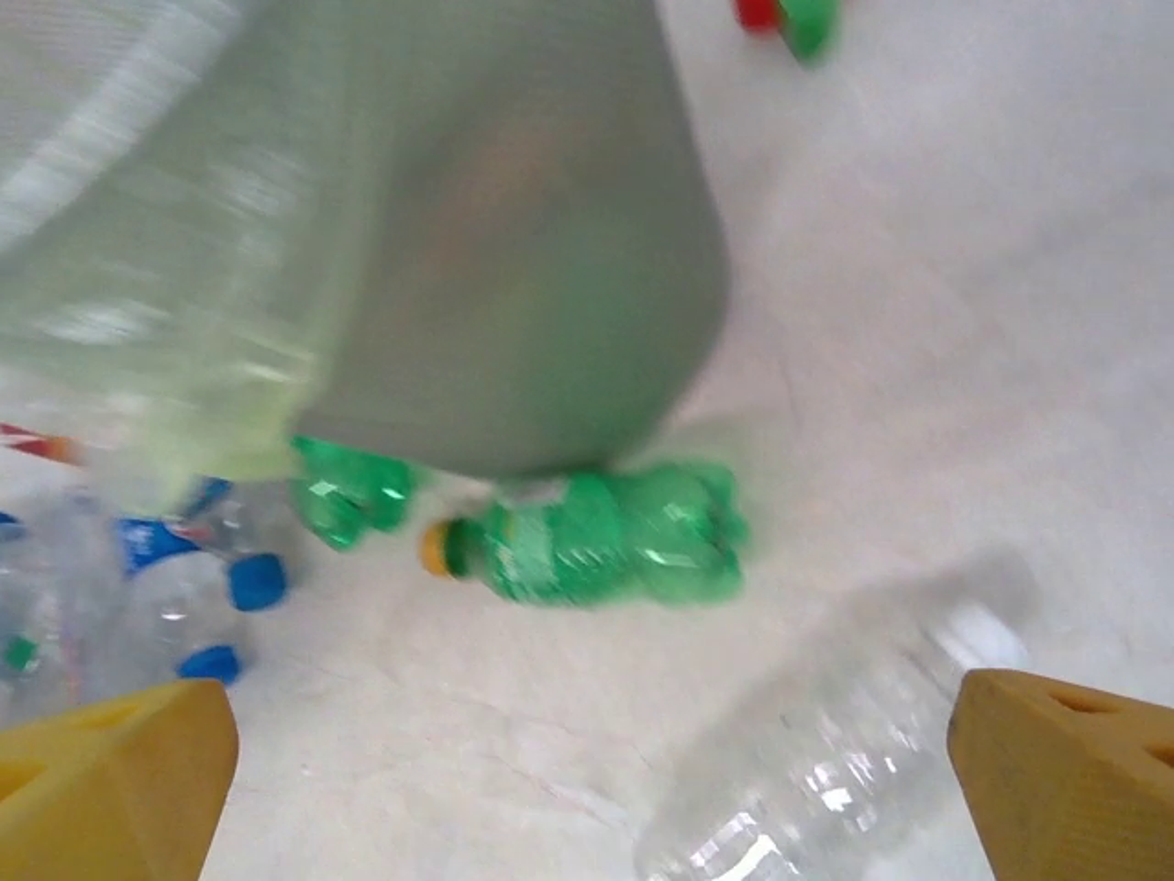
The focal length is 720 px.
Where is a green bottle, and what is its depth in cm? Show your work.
Location: (589, 540)
Edge pixels: (581, 472), (584, 604)
Span in pixels = √((584 - 581)² + (604 - 472)²) = 132 px
True span ≈ 5.7 cm
Distance from the camera = focal length × true span / span in pixels = 720 × 5.7 / 132 = 31.1 cm
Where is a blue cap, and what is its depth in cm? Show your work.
Location: (259, 582)
Edge pixels: (251, 557), (263, 607)
Span in pixels = √((263 - 251)² + (607 - 557)²) = 51 px
True span ≈ 2.8 cm
Distance from the camera = focal length × true span / span in pixels = 720 × 2.8 / 51 = 39.5 cm
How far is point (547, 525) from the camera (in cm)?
30.8
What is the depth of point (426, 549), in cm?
36.1
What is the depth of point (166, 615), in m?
0.405
